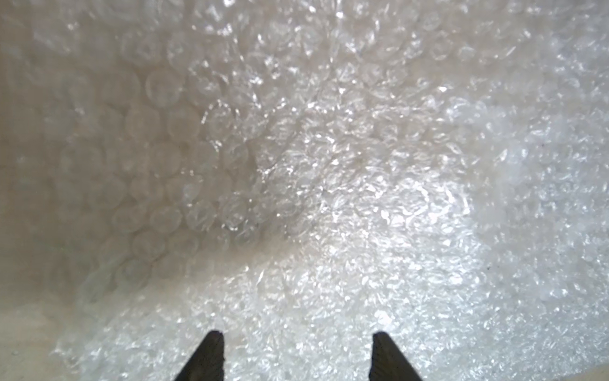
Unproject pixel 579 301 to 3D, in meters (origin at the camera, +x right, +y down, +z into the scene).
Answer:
(0.178, 0.067, 0.214)

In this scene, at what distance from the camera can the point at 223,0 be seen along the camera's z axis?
0.294 ft

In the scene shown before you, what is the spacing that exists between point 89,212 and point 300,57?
8.2cm

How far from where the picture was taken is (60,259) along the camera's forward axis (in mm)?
100

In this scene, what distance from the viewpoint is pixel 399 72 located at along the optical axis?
0.381 feet

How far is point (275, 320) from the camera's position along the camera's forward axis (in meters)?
0.14

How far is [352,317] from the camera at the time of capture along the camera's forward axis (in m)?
0.15

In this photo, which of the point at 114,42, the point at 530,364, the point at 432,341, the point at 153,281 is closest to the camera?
the point at 114,42

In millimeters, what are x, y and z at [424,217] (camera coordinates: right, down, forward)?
(54, 11, 144)

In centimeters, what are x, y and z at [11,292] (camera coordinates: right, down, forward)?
(-9.2, 3.0, 9.9)

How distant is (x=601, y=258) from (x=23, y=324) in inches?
11.64

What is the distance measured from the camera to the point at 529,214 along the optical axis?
0.17 metres

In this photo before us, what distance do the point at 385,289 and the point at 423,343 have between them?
0.154ft

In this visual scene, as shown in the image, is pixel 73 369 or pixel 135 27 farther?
pixel 73 369

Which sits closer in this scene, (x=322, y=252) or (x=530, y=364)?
(x=322, y=252)

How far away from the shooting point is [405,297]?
15.8 centimetres

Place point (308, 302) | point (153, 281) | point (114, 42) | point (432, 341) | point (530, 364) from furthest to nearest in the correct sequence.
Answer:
point (530, 364)
point (432, 341)
point (308, 302)
point (153, 281)
point (114, 42)

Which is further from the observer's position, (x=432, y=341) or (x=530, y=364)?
(x=530, y=364)

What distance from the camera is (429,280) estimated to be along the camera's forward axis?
16.0cm

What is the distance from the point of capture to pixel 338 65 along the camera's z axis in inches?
4.24

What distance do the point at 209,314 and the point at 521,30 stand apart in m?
0.16

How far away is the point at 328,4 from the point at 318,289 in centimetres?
10.4

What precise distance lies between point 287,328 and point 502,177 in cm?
11.8
